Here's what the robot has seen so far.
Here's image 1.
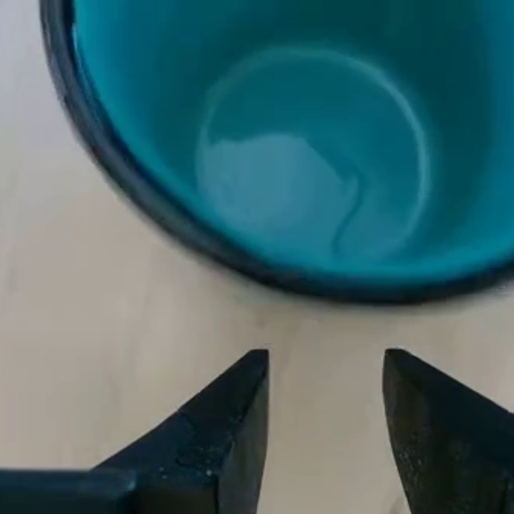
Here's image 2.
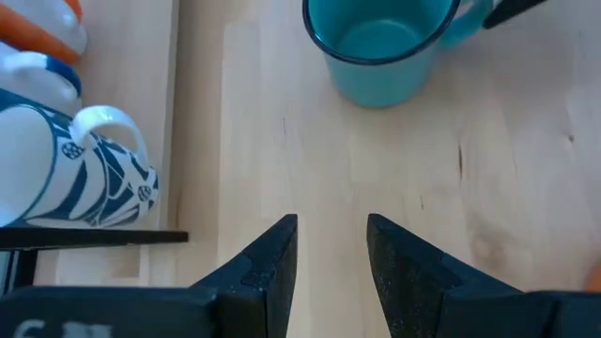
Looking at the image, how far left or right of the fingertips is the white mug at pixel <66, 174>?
left: 16.2 centimeters
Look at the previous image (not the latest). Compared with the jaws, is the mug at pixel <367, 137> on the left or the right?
right
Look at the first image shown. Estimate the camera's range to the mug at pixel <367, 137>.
approx. 17.1 centimeters
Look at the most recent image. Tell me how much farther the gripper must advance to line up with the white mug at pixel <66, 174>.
approx. 8.3 centimeters
